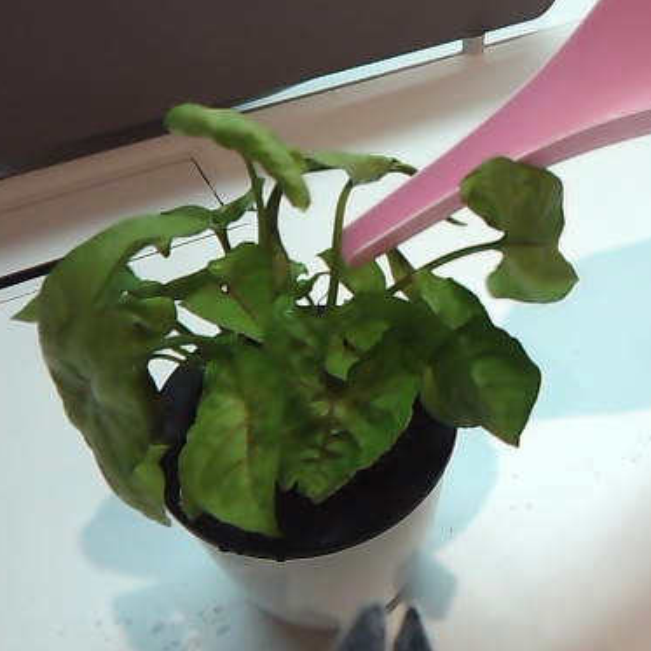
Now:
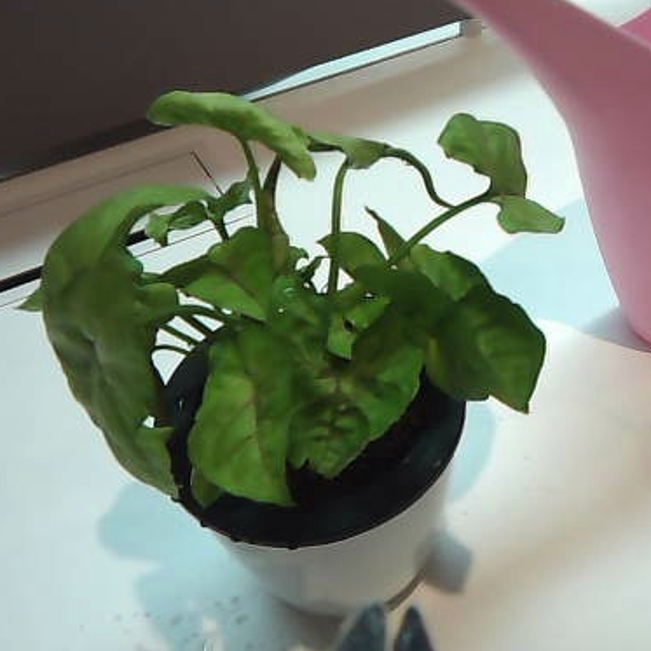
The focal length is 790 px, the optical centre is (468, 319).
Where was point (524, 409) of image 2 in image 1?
[515, 442]
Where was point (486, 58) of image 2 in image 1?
[487, 75]
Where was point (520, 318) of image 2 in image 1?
[517, 351]
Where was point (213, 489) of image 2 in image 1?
[201, 509]
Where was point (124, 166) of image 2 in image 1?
[123, 169]
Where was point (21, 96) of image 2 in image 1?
[24, 96]
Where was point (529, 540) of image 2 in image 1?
[513, 562]
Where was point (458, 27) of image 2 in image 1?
[460, 45]
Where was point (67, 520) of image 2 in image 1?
[51, 525]
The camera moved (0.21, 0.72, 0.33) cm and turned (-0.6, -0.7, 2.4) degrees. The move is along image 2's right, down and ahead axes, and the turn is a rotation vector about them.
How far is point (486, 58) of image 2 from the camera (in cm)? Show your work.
In image 1: (487, 75)
Lens distortion: small
Without the rotation = (487, 75) rotated by (0.6, 0.7, -2.4) degrees = (486, 65)
Parallax in y = 65 − 58 = 7 px, too small to triangulate
Depth by eye ≈ 79.9 cm
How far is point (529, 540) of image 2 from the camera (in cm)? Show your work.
In image 1: (513, 562)
Lens distortion: small
Without the rotation = (513, 562) rotated by (0.6, 0.7, -2.4) degrees = (532, 551)
Parallax in y = 551 − 540 = 11 px
Pixels from centre = 551 − 319 = 232 px
Depth = (focal length × move down − pixels from centre × move ahead) / parallax = (790 × 0.72 − 232 × 0.33) / 11 = (568.8 − 76.56) / 11 = 492.24 / 11 = 44.7 cm
